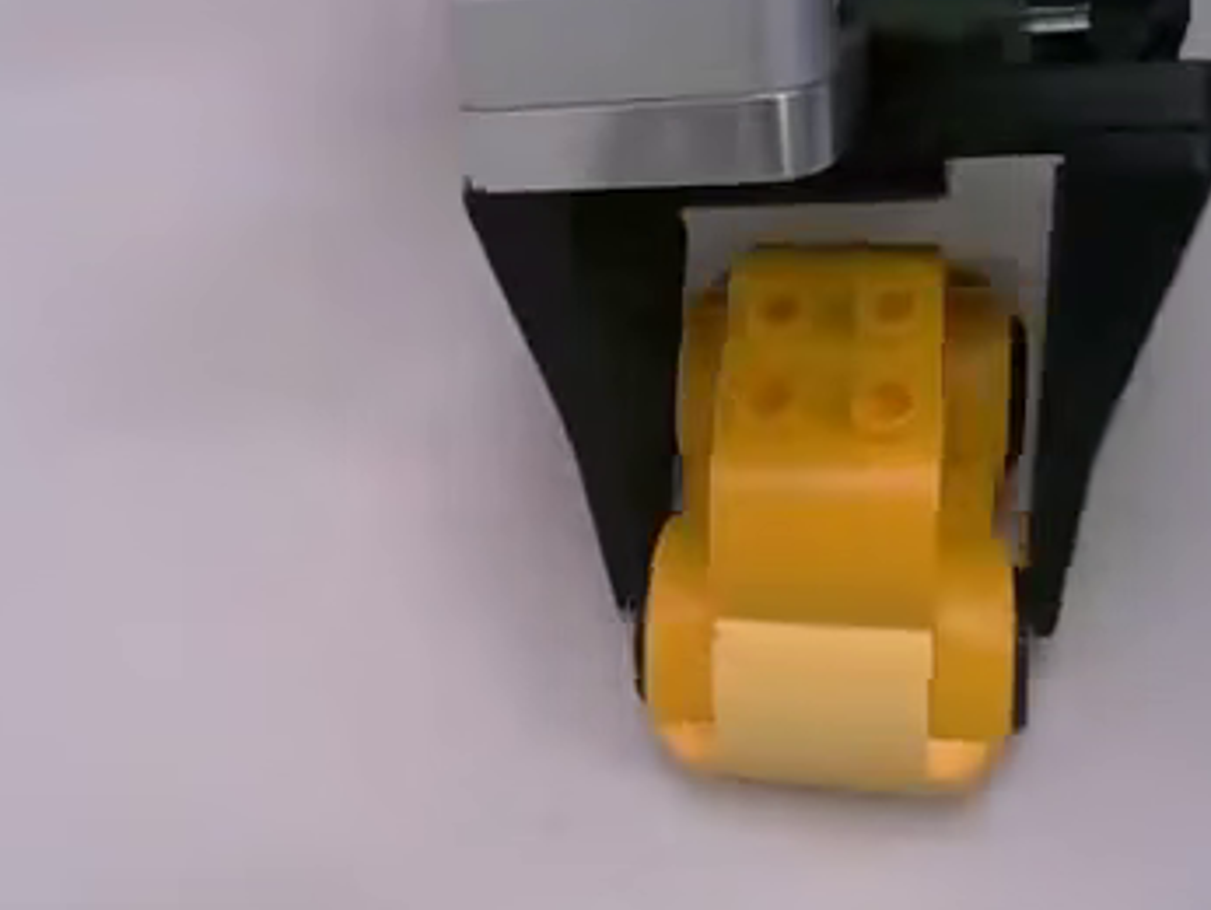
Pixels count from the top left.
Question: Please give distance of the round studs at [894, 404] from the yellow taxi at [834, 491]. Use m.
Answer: about 0.015m

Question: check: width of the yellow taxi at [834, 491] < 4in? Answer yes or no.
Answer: yes

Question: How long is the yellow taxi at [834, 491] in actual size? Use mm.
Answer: about 82mm

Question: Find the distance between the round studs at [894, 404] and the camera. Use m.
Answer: about 0.194m

